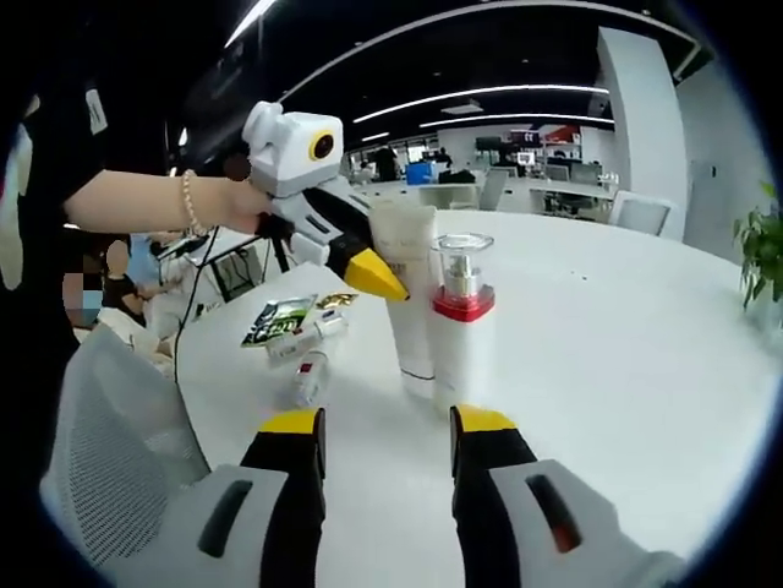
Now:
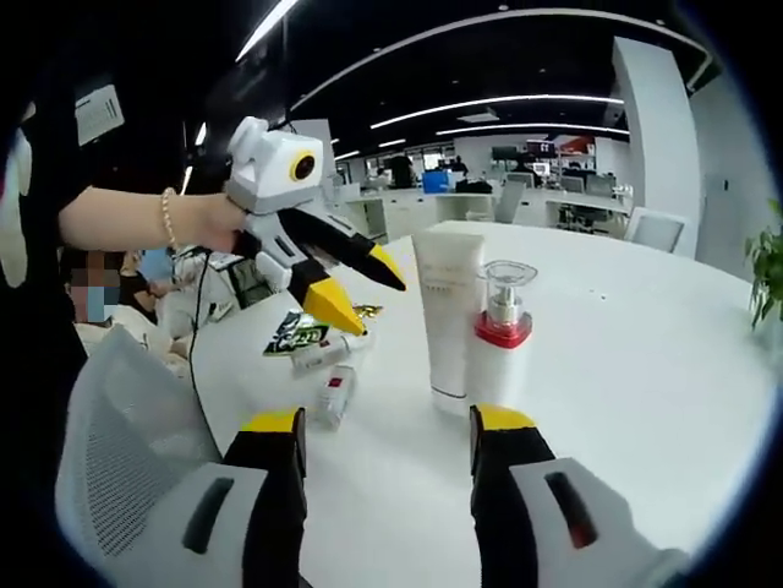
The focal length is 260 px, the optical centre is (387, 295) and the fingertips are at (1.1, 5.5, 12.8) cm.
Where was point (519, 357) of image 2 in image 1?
[480, 331]
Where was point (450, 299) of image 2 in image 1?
[409, 275]
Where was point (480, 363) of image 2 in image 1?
[440, 339]
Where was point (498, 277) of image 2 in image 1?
[452, 247]
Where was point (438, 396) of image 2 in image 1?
[408, 378]
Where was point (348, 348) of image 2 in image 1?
[320, 335]
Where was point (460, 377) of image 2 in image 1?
[426, 357]
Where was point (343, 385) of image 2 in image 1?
[313, 370]
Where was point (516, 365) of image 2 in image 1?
[478, 339]
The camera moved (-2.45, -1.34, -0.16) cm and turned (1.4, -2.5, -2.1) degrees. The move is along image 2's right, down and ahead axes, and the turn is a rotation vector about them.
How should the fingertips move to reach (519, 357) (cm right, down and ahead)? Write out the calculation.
Same point in image 1: (480, 331)
Lens distortion: too large to triangulate
Depth by eye ≈ 16.5 cm
Right of the camera ≈ 9.4 cm
Down from the camera ≈ 4.4 cm
From the fingertips = (right, down, depth) - fingertips = (9.4, 4.4, 16.5) - (1.1, 5.5, 12.8) = (8.3, -1.1, 3.7) cm
Would closing now pinch that exact spot? no
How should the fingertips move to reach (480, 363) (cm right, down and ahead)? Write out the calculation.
Same point in image 1: (440, 339)
Lens distortion: too large to triangulate
Depth by eye ≈ 18.5 cm
Right of the camera ≈ 7.1 cm
Down from the camera ≈ 5.2 cm
From the fingertips = (right, down, depth) - fingertips = (7.1, 5.2, 18.5) - (1.1, 5.5, 12.8) = (6.0, -0.3, 5.7) cm
Would closing now pinch that exact spot? no
